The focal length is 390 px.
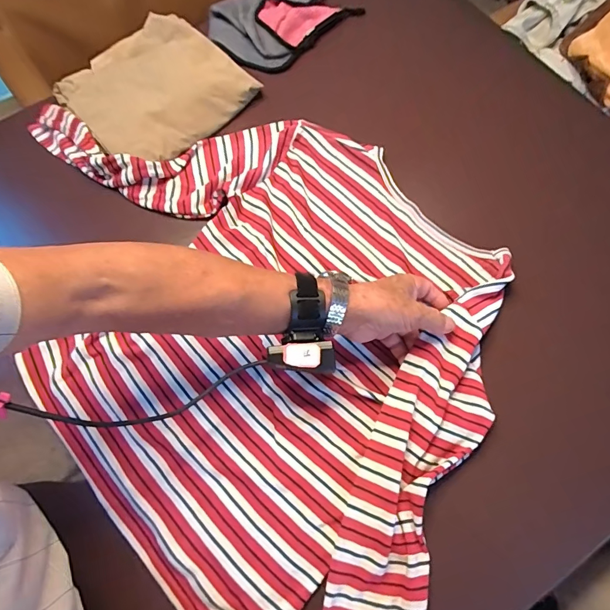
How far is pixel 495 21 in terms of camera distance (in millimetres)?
987

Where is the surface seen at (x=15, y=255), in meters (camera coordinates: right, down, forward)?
(-0.216, -0.035, 0.300)

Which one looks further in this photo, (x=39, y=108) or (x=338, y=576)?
(x=39, y=108)

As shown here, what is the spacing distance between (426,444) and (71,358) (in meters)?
0.443

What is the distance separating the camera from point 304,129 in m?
0.624

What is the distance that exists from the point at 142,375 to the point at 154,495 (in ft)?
0.473

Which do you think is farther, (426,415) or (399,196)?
(399,196)

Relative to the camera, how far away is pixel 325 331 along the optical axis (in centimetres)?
41.9

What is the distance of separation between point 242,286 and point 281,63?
520 mm

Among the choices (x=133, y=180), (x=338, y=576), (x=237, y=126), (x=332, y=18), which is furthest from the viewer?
(x=332, y=18)

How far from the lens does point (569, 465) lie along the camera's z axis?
0.613 metres

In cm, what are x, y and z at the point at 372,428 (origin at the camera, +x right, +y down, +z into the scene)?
(7.8, 14.4, 44.2)

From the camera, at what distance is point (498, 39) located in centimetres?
101.5

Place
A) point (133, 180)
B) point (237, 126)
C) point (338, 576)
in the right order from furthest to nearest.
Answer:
point (237, 126)
point (133, 180)
point (338, 576)

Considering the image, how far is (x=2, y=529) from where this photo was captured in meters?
0.276

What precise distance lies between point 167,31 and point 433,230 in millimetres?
526

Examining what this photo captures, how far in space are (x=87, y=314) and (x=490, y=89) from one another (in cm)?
112.6

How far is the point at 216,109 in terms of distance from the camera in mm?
637

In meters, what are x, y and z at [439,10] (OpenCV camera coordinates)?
(0.319, -0.687, 0.991)

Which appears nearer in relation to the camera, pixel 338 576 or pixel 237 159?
pixel 338 576

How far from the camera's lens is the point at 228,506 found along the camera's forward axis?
0.425 meters

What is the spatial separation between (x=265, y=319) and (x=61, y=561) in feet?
0.970

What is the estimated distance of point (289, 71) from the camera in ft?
2.345
